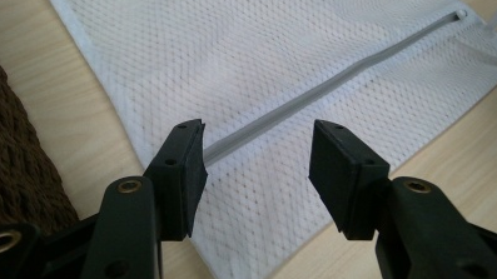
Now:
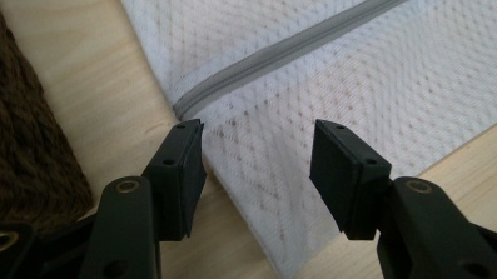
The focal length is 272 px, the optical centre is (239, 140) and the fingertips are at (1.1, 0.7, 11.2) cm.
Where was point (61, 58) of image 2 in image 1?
[72, 154]
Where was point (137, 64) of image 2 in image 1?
[128, 155]
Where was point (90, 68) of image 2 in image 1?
[94, 160]
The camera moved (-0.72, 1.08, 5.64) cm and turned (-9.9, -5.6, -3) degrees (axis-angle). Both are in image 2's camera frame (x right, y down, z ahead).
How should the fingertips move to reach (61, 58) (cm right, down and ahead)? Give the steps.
In image 1: (72, 154)
Lens distortion: small
With the camera's turn undone = (72, 154) rotated by (9.9, 5.6, 3) degrees = (106, 100)
Parallax in x = 106 - 61 = 45 px
Pixels from centre = 106 - 239 = -133 px
Depth = (focal length * move right - pixels from centre * move ahead) / parallax = (272 * (-0.72) - (-133) * 5.64) / 45 = (-195.84 - (-750.12)) / 45 = 554.28 / 45 = 12.3 cm
Right of the camera = (x - centre x) * depth / focal length = (61 - 239) * 12.3 / 272 = -8.0 cm
Down from the camera = (y - centre y) * depth / focal length = (58 - 140) * 12.3 / 272 = -3.7 cm
From the fingertips = (right, down, depth) - fingertips = (-8.0, -3.7, 12.3) - (1.1, 0.7, 11.2) = (-9.1, -4.4, 1.1) cm
Between the fingers? no
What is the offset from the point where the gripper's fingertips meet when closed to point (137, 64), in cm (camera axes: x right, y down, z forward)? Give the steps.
In image 1: (128, 155)
Lens distortion: small
With the camera's turn undone = (128, 155) rotated by (9.9, 5.6, 3) degrees = (158, 103)
Parallax in y = 103 - 64 = 39 px
Pixels from centre = 103 - 140 = -37 px
Depth = (focal length * move down - pixels from centre * move ahead) / parallax = (272 * 1.08 - (-37) * 5.64) / 39 = (293.76 - (-208.68)) / 39 = 502.44 / 39 = 12.9 cm
Right of the camera = (x - centre x) * depth / focal length = (137 - 239) * 12.9 / 272 = -4.8 cm
Down from the camera = (y - centre y) * depth / focal length = (64 - 140) * 12.9 / 272 = -3.6 cm
From the fingertips = (right, down, depth) - fingertips = (-4.8, -3.6, 12.9) - (1.1, 0.7, 11.2) = (-5.9, -4.3, 1.7) cm
Between the fingers? no
